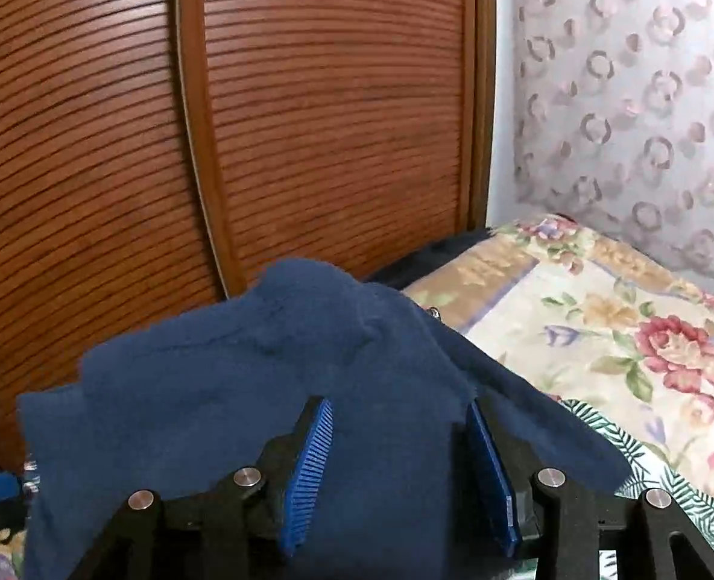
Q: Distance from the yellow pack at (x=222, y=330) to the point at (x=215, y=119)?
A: The camera can't see the yellow pack from here.
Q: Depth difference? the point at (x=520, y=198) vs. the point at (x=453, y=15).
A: 1056 mm
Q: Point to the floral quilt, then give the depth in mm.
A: (x=673, y=336), 594 mm
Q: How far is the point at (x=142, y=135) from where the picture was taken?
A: 552 mm
